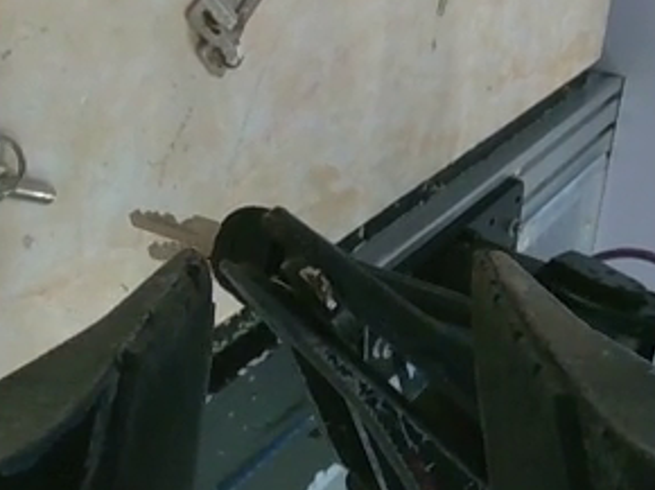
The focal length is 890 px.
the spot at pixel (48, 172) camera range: 11.4in.
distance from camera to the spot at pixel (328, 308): 7.4in.
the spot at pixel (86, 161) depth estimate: 11.9in.
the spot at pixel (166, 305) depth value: 4.6in.
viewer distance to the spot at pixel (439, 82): 19.5in.
